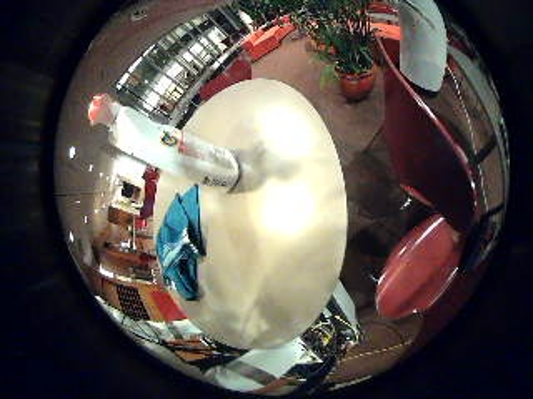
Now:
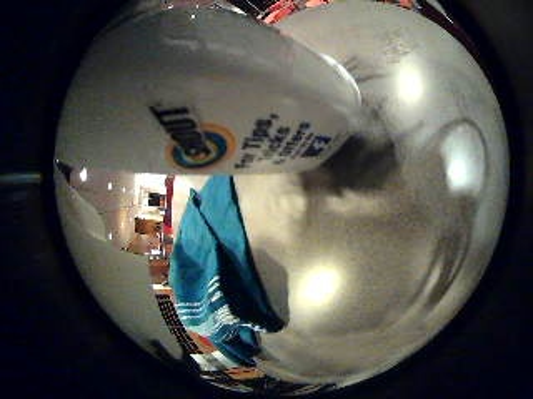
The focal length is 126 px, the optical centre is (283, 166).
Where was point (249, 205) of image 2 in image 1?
[202, 203]
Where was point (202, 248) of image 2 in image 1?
[181, 222]
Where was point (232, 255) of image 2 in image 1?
[193, 223]
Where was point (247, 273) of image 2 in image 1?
[197, 228]
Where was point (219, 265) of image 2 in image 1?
[187, 225]
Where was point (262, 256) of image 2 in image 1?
[203, 222]
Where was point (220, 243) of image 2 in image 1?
[189, 219]
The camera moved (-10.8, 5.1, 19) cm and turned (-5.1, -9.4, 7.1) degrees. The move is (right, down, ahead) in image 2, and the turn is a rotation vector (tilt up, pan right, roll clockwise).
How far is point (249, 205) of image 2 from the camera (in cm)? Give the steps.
Same point in image 1: (202, 203)
Lens distortion: too large to triangulate
Depth by eye ≈ 10.6 cm
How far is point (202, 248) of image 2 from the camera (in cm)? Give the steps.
Same point in image 1: (181, 222)
Lens distortion: too large to triangulate
Depth by eye ≈ 12.5 cm
